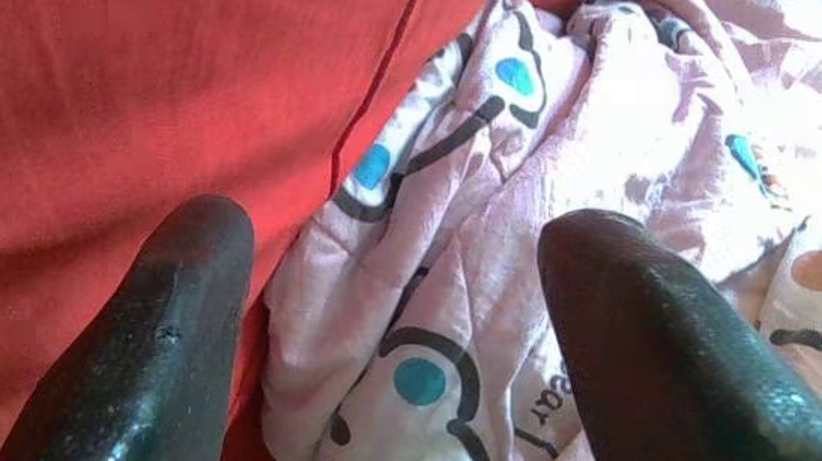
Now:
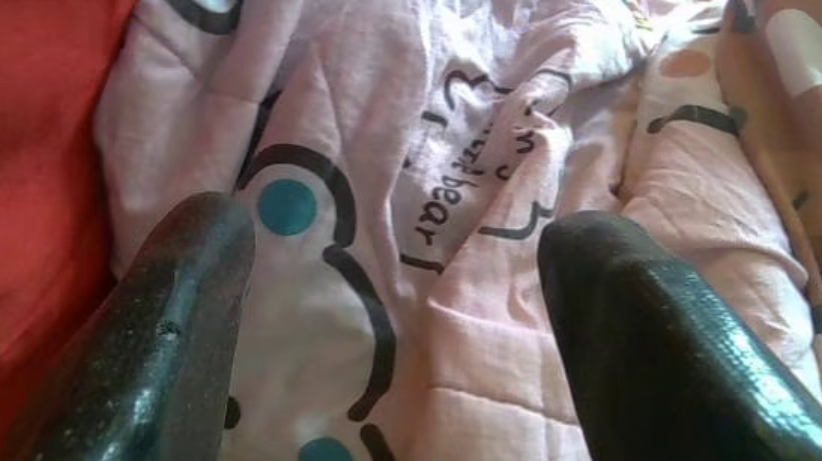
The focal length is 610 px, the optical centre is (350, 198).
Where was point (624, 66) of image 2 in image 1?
[754, 258]
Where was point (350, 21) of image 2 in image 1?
[492, 224]
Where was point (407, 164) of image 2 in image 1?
[530, 352]
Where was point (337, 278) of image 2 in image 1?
[457, 446]
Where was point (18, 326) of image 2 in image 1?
hidden
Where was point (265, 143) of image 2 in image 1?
[405, 322]
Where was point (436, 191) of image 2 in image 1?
[554, 380]
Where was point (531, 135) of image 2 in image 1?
hidden
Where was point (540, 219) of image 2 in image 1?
hidden
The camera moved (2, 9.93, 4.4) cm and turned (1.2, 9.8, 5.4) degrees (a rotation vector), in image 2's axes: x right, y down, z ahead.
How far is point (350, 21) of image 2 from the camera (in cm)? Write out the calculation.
In image 1: (492, 224)
Lens distortion: small
Without the rotation = (492, 224) rotated by (-1.2, -9.8, -5.4) degrees = (388, 228)
Disparity in y = 228 - 21 = 207 px
Pixels from centre = 228 - 198 = 30 px
Depth = (focal length · move down - pixels from centre · move ahead) / disparity = (610 · 9.93 - 30 · 4.4) / 207 = (6057.3 - 132) / 207 = 5925.3 / 207 = 28.6 cm
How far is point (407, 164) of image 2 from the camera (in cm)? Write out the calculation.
In image 1: (530, 352)
Lens distortion: small
Without the rotation = (530, 352) rotated by (-1.2, -9.8, -5.4) degrees = (435, 347)
Disparity in y = 347 - 164 = 183 px
Pixels from centre = 347 - 198 = 149 px
Depth = (focal length · move down - pixels from centre · move ahead) / disparity = (610 · 9.93 - 149 · 4.4) / 183 = (6057.3 - 655.6) / 183 = 5401.7 / 183 = 29.5 cm
